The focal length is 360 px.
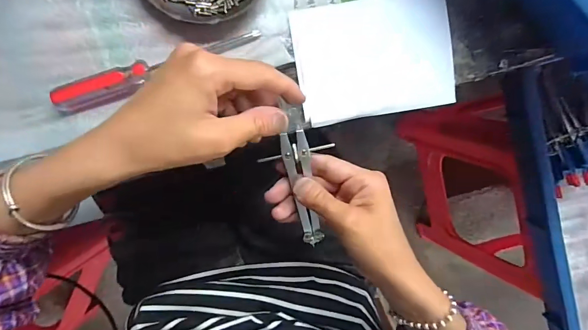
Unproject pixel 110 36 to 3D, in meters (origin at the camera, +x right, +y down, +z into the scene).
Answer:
(-0.156, -0.109, 0.303)

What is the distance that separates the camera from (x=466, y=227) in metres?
0.997

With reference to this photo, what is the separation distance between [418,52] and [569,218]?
0.364 meters

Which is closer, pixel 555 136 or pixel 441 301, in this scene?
pixel 441 301

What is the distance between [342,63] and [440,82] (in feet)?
0.286

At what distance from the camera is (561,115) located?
0.438m

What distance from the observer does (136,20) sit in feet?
0.990

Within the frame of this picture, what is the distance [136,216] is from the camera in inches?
17.80

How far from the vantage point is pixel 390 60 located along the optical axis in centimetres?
31.4

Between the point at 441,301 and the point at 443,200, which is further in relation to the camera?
the point at 443,200

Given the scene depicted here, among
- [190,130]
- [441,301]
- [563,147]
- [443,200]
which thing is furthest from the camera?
[443,200]

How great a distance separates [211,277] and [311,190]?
194mm

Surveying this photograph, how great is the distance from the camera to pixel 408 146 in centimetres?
89.5

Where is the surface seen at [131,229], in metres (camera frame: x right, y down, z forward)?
(-0.207, 0.083, 0.454)

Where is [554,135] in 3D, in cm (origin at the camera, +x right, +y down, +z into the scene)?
(32.1, -3.6, 43.9)

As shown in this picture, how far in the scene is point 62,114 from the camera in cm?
30.8

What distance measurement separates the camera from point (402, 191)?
94.1 centimetres

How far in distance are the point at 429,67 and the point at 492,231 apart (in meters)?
0.806

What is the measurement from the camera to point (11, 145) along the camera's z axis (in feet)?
1.041

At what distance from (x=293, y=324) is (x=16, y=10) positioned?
1.219 feet

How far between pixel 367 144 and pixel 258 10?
2.174 ft

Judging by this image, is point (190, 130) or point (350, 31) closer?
point (190, 130)

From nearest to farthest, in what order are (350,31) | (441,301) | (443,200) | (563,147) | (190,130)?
(190,130)
(441,301)
(350,31)
(563,147)
(443,200)
